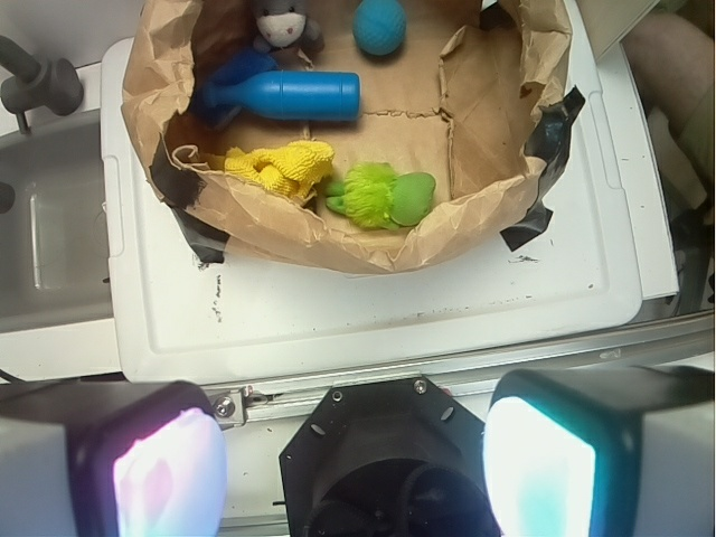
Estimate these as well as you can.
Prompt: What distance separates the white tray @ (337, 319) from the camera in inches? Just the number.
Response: 11.0

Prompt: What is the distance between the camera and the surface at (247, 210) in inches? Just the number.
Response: 6.5

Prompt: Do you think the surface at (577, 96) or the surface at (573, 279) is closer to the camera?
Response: surface at (577, 96)

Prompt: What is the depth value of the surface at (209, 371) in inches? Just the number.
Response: 11.0

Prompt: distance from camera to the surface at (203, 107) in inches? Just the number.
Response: 10.5

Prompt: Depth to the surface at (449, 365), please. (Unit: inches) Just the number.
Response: 10.8

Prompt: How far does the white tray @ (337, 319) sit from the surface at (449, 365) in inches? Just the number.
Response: 3.6

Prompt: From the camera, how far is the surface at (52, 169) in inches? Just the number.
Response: 11.8

